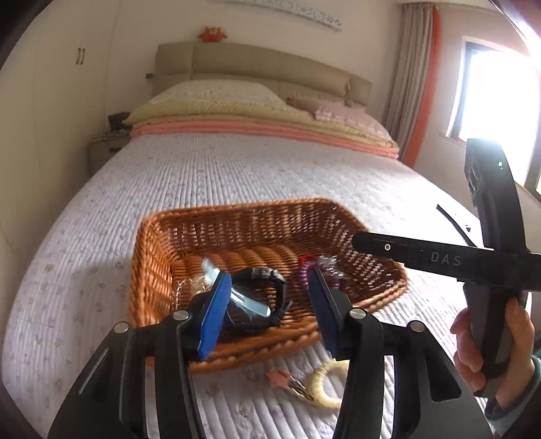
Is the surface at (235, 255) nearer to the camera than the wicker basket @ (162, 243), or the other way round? the wicker basket @ (162, 243)
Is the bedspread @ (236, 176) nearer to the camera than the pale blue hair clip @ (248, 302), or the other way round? the pale blue hair clip
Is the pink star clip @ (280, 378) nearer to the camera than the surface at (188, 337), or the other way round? the surface at (188, 337)
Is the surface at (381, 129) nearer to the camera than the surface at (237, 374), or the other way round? the surface at (237, 374)
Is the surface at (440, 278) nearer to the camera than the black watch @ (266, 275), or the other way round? the black watch @ (266, 275)
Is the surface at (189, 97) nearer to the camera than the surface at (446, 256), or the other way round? the surface at (446, 256)
